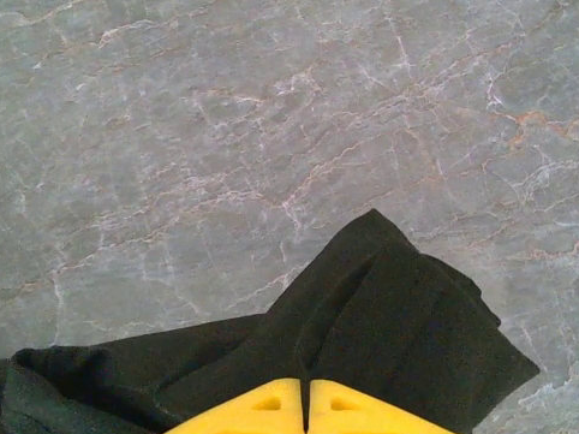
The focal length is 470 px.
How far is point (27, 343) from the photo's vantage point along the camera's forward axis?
0.275 m

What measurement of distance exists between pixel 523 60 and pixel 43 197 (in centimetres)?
31.5

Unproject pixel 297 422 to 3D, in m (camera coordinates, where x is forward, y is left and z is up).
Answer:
(0.073, -0.001, -0.032)

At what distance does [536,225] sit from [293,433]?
0.237 m

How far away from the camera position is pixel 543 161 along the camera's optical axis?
269 mm

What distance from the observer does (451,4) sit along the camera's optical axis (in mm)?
309

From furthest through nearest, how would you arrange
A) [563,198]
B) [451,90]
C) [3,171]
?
[3,171], [451,90], [563,198]

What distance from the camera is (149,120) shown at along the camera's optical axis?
31.0 cm

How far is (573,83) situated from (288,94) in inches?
6.95

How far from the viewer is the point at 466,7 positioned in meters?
0.307

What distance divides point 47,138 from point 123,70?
68mm

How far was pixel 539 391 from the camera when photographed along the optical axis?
23.4 centimetres

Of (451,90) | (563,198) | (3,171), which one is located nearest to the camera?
(563,198)

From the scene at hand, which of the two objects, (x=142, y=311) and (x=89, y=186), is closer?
(x=142, y=311)

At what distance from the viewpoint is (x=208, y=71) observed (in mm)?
316

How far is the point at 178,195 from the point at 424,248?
0.151m

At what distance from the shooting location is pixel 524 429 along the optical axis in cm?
23.0

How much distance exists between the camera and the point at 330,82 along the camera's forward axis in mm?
302

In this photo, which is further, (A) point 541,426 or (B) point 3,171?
(B) point 3,171

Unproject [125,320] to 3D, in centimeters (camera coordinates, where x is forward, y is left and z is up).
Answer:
(27.2, 9.4, -6.0)

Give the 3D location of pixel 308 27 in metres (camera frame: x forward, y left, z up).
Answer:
(0.317, -0.013, 0.127)

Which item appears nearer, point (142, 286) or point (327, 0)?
point (142, 286)

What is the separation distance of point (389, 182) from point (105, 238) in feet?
0.575
